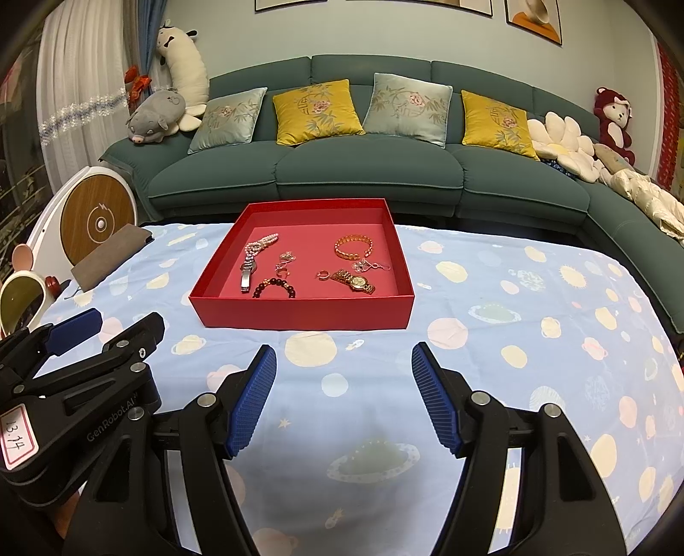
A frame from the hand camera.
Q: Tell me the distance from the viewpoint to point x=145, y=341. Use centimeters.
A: 10.4 centimeters.
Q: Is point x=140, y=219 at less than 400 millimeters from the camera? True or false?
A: False.
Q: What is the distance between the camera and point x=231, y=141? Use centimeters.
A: 114.5 centimeters.
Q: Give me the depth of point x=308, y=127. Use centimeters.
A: 109.4 centimeters.
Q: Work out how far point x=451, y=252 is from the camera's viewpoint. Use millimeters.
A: 388 millimeters.
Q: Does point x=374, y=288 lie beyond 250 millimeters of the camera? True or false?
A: True.
